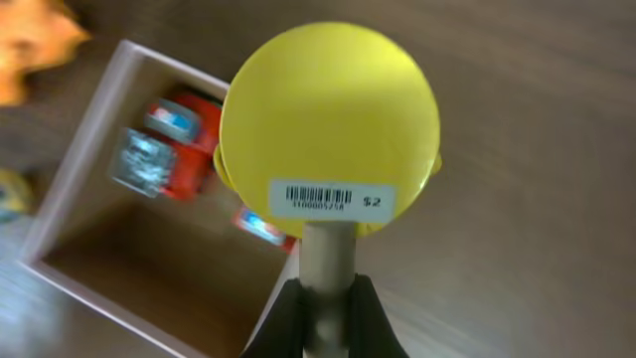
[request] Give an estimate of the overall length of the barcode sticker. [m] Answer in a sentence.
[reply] The estimate for the length of the barcode sticker is 0.030 m.
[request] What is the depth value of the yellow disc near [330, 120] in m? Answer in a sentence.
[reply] The depth of the yellow disc near [330, 120] is 0.073 m.
